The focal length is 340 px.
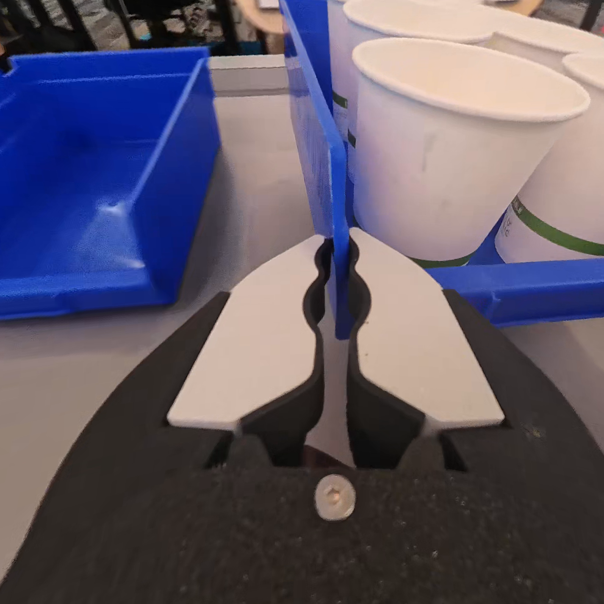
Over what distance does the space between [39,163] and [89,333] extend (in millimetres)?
251

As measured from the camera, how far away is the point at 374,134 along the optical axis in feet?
0.386

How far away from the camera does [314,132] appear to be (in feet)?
0.445

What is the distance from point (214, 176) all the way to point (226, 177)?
0.044 feet

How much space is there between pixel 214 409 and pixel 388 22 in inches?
7.87

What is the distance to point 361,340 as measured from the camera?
0.080 meters

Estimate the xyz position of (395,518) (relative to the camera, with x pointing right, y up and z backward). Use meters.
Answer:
(0.013, -0.029, -0.050)

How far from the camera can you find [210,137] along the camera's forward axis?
375mm

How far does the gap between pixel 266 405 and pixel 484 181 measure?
104 mm

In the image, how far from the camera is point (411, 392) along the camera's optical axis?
68 mm

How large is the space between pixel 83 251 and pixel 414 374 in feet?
1.153

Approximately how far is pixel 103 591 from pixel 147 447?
0.020 meters

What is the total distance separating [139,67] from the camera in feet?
1.232

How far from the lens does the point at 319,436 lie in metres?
0.220

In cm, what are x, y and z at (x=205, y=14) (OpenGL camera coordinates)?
(-77.6, 233.8, -259.8)

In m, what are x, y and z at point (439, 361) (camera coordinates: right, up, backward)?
(0.031, -0.012, -0.074)

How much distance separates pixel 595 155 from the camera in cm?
13.1

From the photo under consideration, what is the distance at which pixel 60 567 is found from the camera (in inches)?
2.00
